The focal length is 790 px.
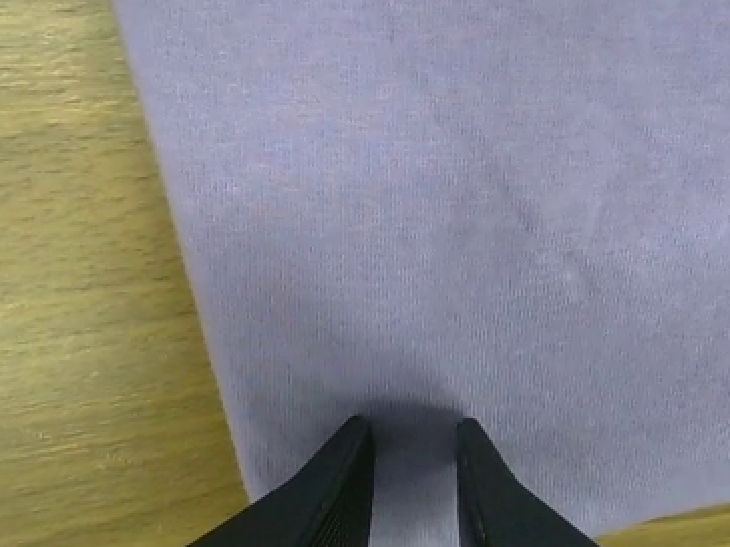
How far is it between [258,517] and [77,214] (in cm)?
6.3

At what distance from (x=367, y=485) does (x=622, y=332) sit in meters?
0.06

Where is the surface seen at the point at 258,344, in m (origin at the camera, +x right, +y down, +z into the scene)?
(-0.018, 0.012, 0.137)

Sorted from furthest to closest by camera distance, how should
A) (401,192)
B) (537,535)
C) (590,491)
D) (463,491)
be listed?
(590,491) > (401,192) > (463,491) > (537,535)

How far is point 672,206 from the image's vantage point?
0.14 meters

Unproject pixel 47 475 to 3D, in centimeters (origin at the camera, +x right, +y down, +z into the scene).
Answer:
(-5.8, 3.7, 14.6)

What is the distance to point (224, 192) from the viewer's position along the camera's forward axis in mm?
129

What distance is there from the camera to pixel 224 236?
0.13 metres

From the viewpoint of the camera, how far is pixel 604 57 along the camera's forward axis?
0.13 meters

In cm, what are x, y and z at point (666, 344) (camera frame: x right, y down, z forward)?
(5.8, 1.4, 14.7)

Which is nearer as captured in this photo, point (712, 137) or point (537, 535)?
point (537, 535)

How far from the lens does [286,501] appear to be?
100 mm

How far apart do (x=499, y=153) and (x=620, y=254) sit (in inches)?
1.17

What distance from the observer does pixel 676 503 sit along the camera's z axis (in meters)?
0.16

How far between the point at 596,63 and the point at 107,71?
77 mm

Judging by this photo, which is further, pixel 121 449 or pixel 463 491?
pixel 121 449

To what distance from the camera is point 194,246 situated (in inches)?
5.20

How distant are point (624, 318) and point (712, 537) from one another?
0.231ft

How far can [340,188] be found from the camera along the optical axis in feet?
0.43

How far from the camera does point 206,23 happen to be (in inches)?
4.77

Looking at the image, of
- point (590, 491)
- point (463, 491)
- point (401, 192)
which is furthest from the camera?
point (590, 491)

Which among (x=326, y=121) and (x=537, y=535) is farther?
(x=326, y=121)

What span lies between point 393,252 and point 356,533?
4.9cm
